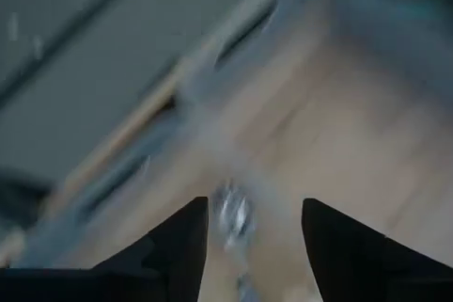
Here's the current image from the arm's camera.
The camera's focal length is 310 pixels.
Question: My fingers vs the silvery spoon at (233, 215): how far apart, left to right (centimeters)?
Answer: Left by 1.0 cm.

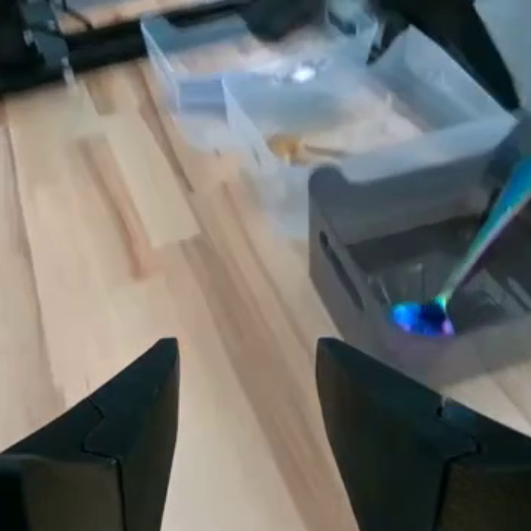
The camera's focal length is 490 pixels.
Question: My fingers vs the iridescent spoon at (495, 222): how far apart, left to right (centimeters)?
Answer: Right by 18.9 cm.

